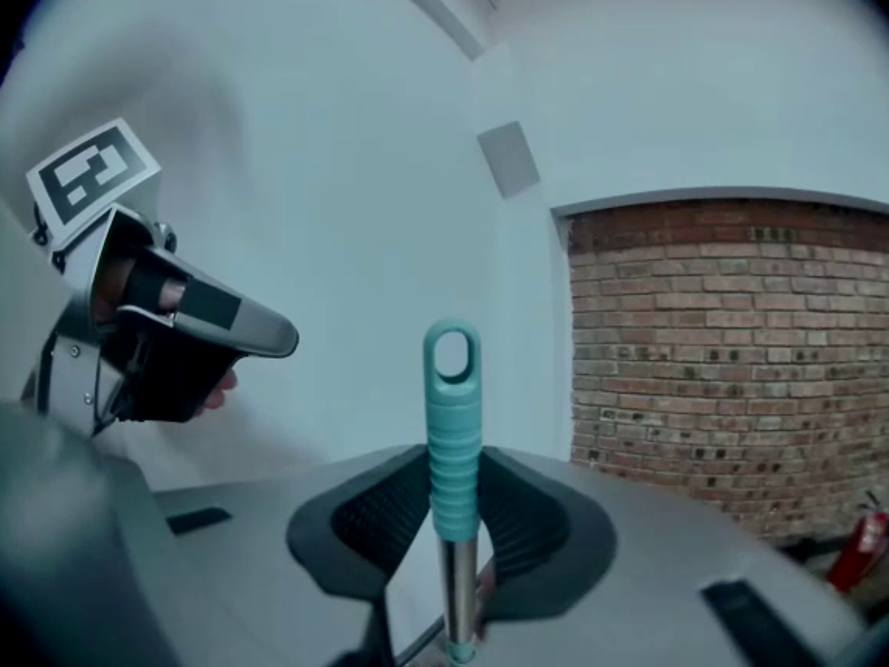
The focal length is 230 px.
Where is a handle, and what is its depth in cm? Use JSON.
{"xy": [453, 428], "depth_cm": 9.2}
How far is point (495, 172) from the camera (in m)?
0.712
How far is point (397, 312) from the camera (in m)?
0.413
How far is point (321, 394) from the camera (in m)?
0.294
